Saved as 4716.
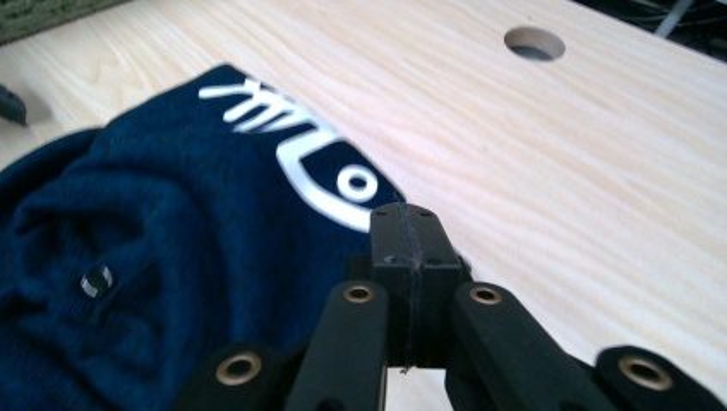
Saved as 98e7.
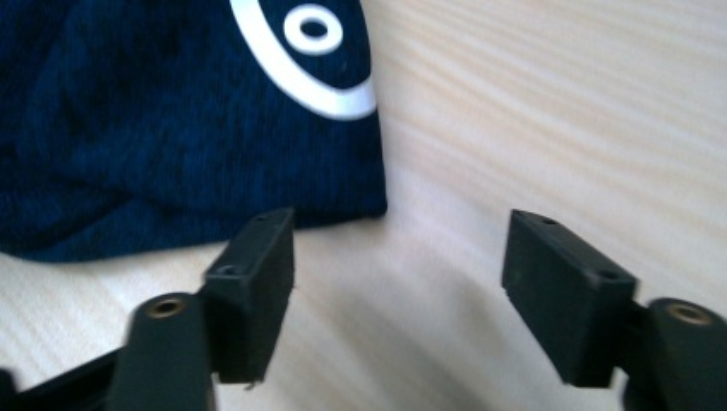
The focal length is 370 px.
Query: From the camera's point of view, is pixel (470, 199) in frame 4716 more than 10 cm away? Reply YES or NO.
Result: YES
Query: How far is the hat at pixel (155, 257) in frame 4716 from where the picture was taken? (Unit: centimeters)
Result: about 16.3 cm
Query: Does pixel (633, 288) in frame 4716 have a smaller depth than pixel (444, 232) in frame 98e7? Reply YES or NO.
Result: NO
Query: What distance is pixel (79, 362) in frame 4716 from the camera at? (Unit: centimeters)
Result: about 15.5 cm
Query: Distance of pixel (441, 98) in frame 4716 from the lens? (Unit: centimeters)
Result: about 25.9 cm
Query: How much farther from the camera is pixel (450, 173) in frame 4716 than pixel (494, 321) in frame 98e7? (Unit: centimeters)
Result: 11.0 cm
